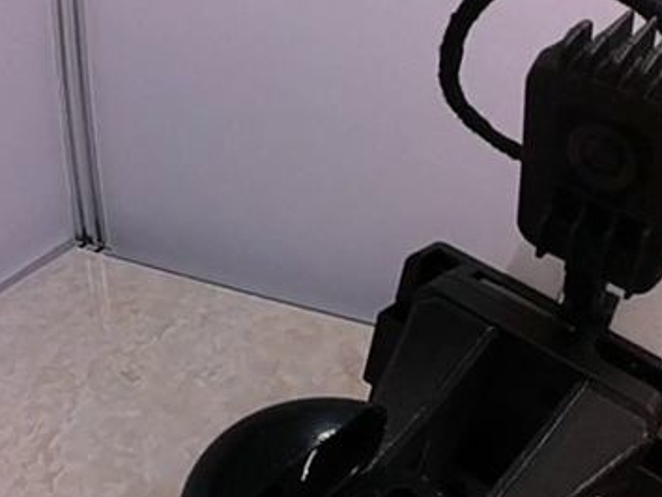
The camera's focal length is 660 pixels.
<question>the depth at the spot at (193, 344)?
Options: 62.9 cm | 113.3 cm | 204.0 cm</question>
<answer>62.9 cm</answer>
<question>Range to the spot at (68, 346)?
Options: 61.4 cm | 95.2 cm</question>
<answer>61.4 cm</answer>
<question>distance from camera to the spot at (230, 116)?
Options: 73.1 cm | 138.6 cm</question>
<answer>73.1 cm</answer>
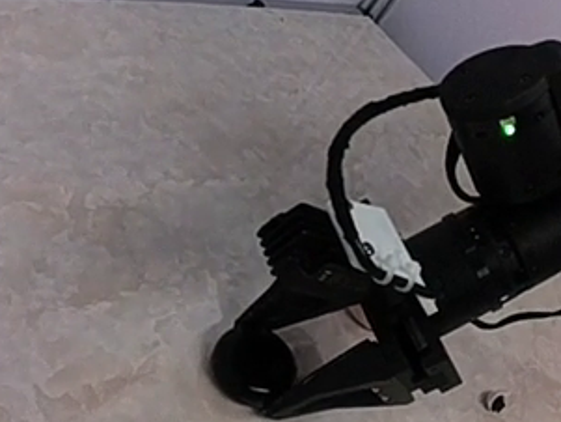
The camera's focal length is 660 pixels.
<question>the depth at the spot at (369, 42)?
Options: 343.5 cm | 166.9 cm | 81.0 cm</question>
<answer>81.0 cm</answer>
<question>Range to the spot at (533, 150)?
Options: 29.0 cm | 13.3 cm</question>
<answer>29.0 cm</answer>
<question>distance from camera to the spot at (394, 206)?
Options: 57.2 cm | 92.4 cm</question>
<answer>57.2 cm</answer>
